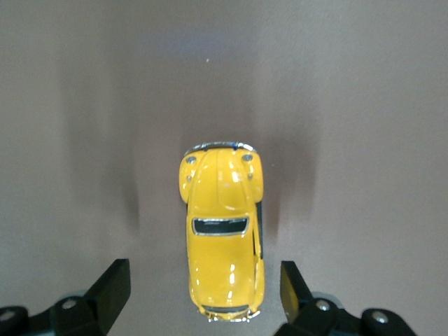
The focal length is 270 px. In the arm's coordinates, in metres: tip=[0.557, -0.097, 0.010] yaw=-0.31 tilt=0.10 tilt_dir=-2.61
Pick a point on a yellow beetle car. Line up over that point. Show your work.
Yellow beetle car: at (224, 241)
Going straight down, the gripper lands at: (207, 267)
Error right in the image ≈ 0.011 m
Error up in the image ≈ 0.028 m
Image right, in the arm's axes = (cos(yaw), sin(yaw)) = (cos(-0.31), sin(-0.31)) = (0.952, -0.305)
Image up, in the arm's axes = (-sin(yaw), cos(yaw)) = (0.305, 0.952)
Move = error right × image right + error up × image up = 0.011 × (0.952, -0.305) + 0.028 × (0.305, 0.952) = (0.019, 0.023) m
Target = tip + move = (0.557, -0.097) + (0.019, 0.023) = (0.576, -0.074) m
Length of the move = √(0.019² + 0.023²) = 0.030 m
Lined up before the move (within 0.02 m)? 0.030 ≥ 0.02, so no
